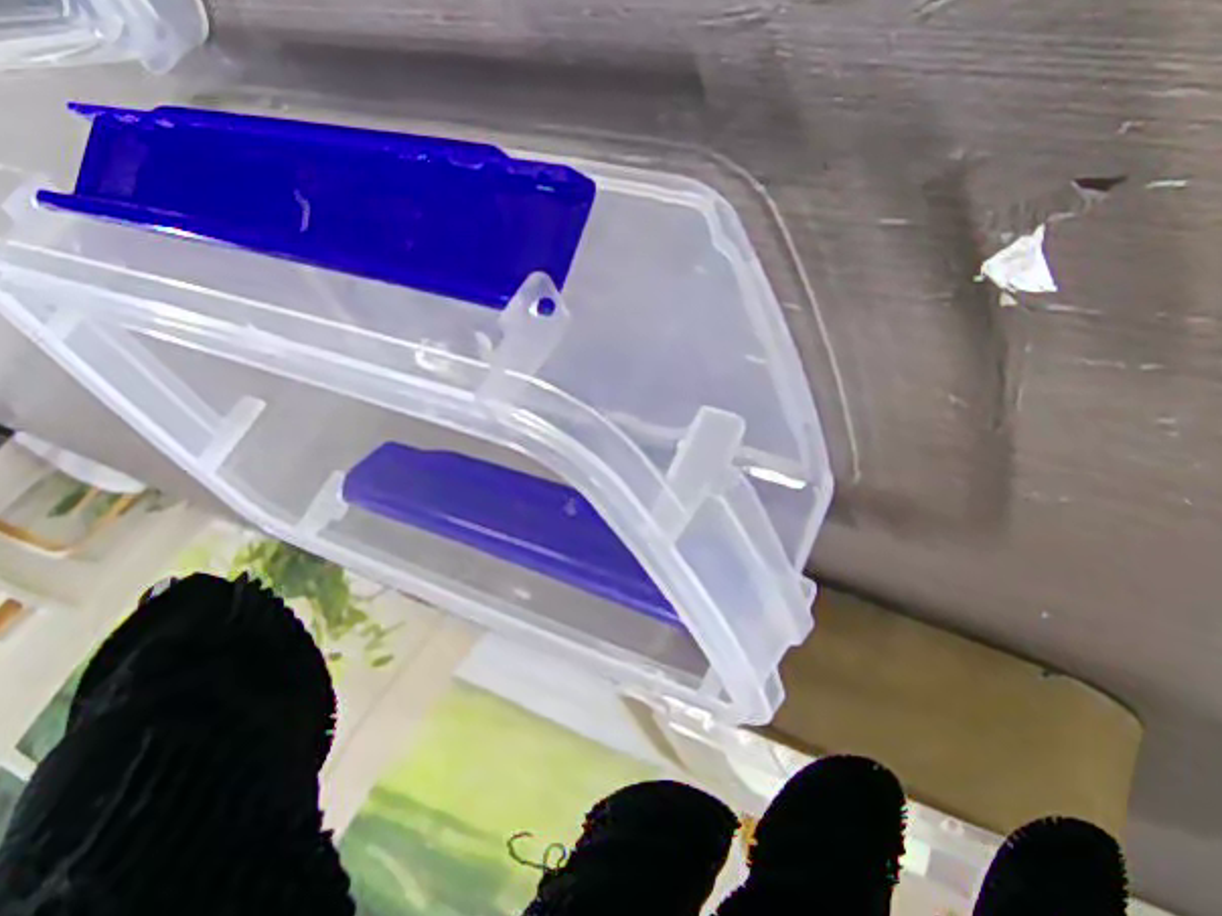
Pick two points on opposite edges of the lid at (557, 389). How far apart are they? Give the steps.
Physical size ≈ 19.8 cm
Endpoints: (76, 185), (826, 503)
Size in pixels = √((826 - 76)² + (503 - 185)²) = 815 px
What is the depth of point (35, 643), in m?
0.865
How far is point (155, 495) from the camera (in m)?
0.928
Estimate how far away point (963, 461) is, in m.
0.253
